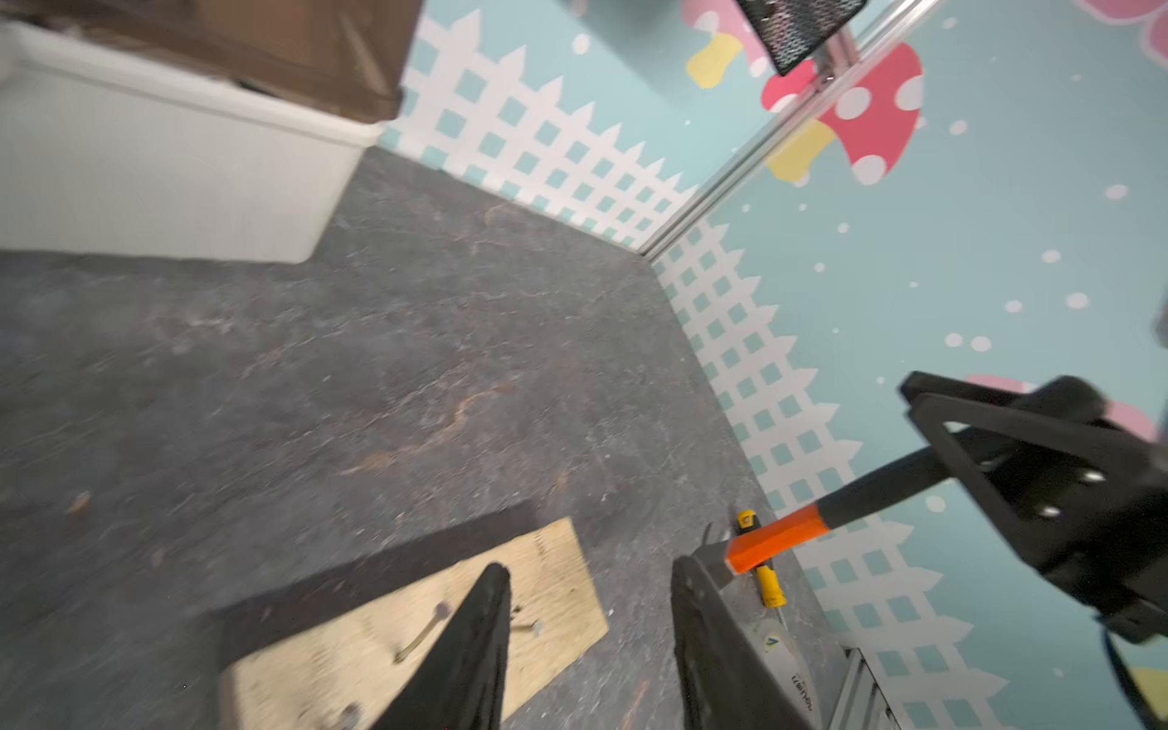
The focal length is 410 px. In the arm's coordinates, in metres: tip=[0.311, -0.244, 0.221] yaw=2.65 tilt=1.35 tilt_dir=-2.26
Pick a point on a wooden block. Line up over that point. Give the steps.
Wooden block: at (289, 688)
Where the gripper would land: (348, 695)
Error right in the image ≈ -0.024 m
Error up in the image ≈ 0.001 m
Image right, in the arm's axes = (cos(yaw), sin(yaw)) = (cos(2.65), sin(2.65)) = (-0.882, 0.472)
Image up, in the arm's axes = (-sin(yaw), cos(yaw)) = (-0.472, -0.882)
Move = error right × image right + error up × image up = -0.024 × (-0.882, 0.472) + 0.001 × (-0.472, -0.882) = (0.021, -0.012) m
Goal = tip + move = (0.311, -0.244) + (0.021, -0.012) = (0.332, -0.256) m
Length of the move = √(0.021² + (-0.012)²) = 0.024 m
Lined up before the move (within 0.02 m)? 0.024 ≥ 0.02, so no
